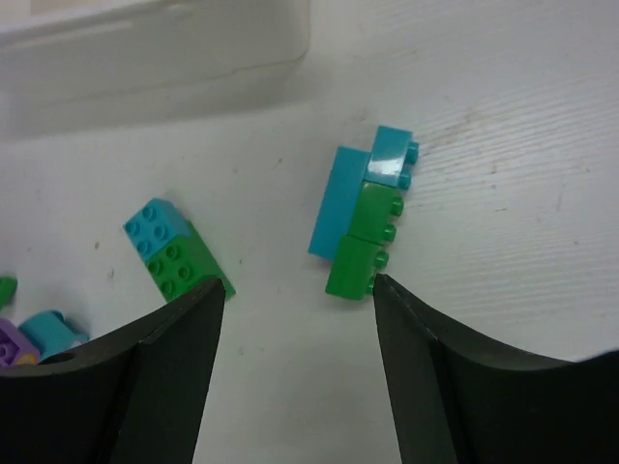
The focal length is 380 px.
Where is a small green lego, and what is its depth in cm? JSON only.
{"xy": [7, 282], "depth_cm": 30.7}
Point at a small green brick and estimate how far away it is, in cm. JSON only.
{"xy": [379, 202], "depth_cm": 20.9}
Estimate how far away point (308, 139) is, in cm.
25.5
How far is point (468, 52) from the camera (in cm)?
23.1
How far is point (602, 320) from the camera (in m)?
0.205
